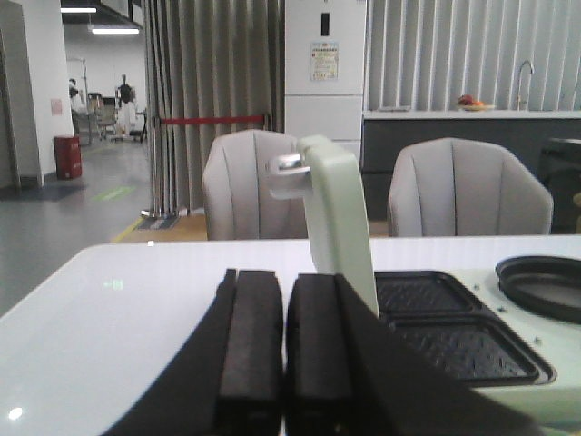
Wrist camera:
Query: what depth is the point at (397, 316) at
A rough figure will do.
Result: About 48cm.
Query: Tell me how far into the scene the point at (324, 31) sits, measured from the camera. A rough figure will do.
Result: About 318cm.
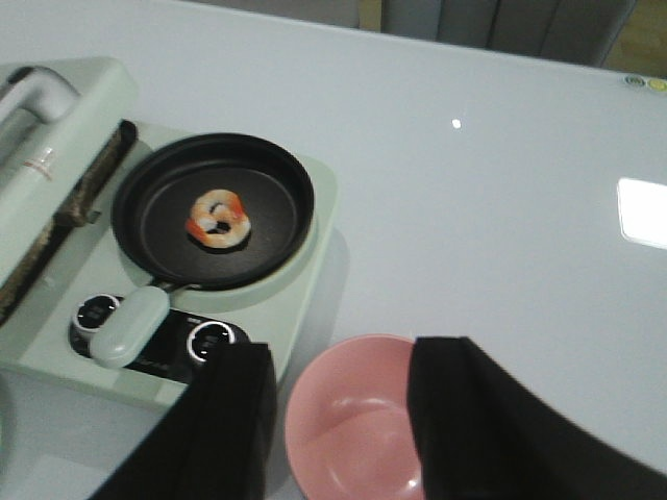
Query: what depth is the point at (459, 176) at
A rough figure will do.
Result: About 57cm.
Query: Tell me how far into the scene the point at (516, 349) sits, measured from the camera. A rough figure will do.
Result: About 44cm.
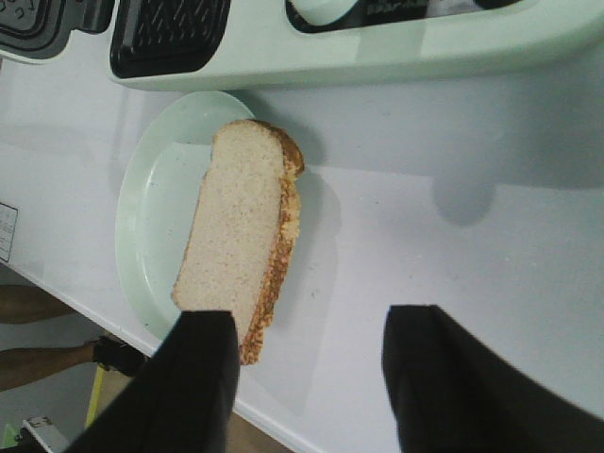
Query: what depth is the point at (317, 417) at
A rough figure will do.
Result: About 27cm.
Query: Tell me how far into the scene the point at (412, 406) sits, measured from the camera. A rough figure will do.
Result: About 9cm.
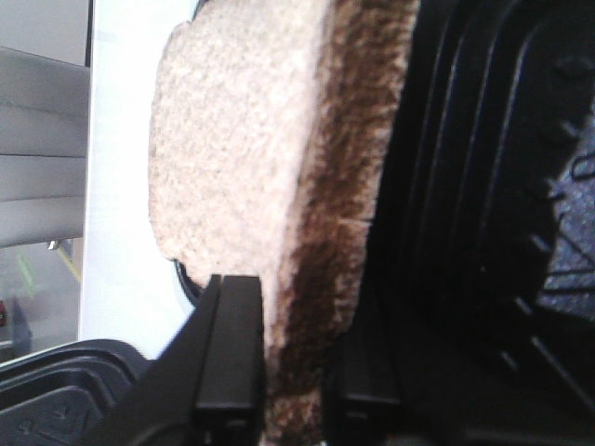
Query: what depth is the point at (535, 429) at
A rough figure will do.
Result: About 7cm.
Query: Tell me how far into the scene the point at (184, 189) sits, measured from the camera. A rough figure will do.
Result: About 16cm.
